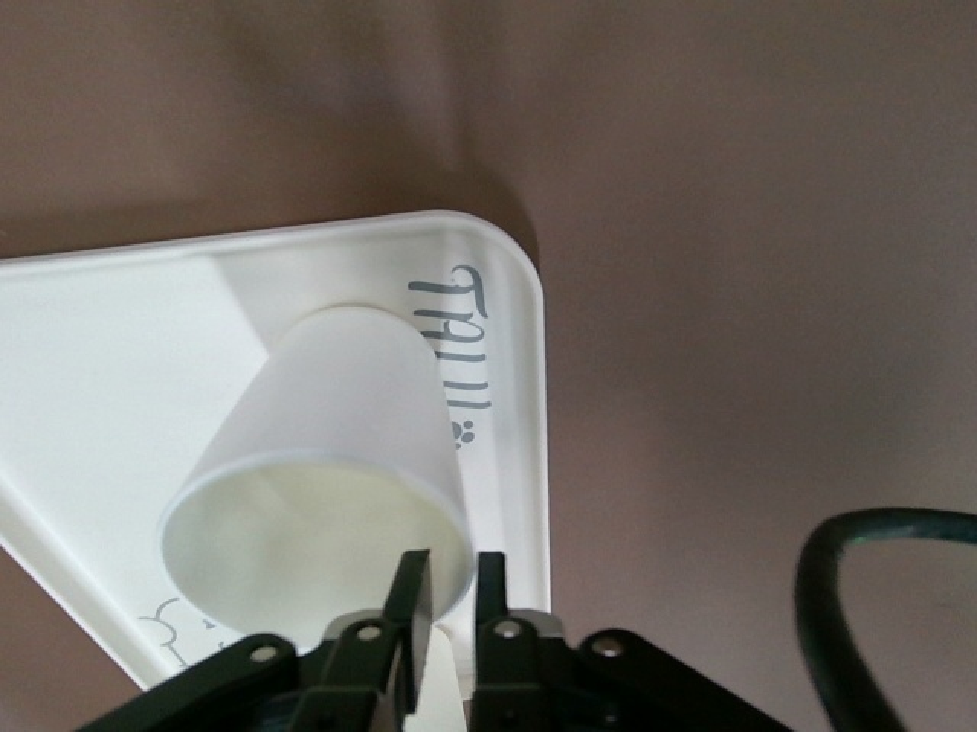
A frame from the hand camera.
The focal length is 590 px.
[request] Please say if the cup @ (286, 557) is on the left or right of the tool.
[reply] left
